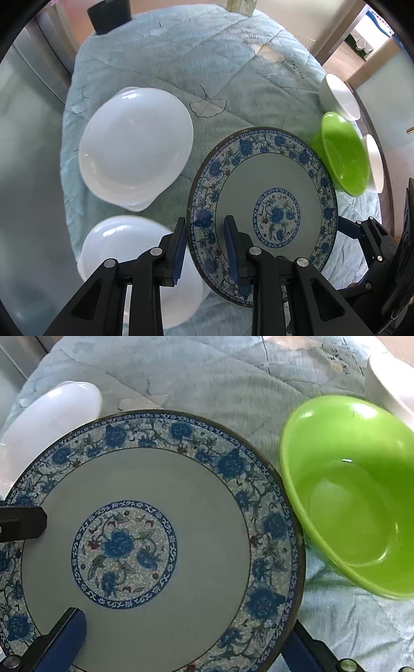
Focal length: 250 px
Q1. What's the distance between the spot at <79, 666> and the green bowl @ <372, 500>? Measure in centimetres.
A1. ~21.5 centimeters.

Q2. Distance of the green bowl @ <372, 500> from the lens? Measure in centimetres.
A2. ~15.3 centimeters.

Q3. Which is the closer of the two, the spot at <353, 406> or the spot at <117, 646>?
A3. The spot at <117, 646>.

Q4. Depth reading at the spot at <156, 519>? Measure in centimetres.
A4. ~13.0 centimeters.

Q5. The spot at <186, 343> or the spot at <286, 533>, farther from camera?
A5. The spot at <186, 343>.

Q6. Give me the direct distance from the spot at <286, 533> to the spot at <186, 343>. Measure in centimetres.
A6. ~27.6 centimeters.

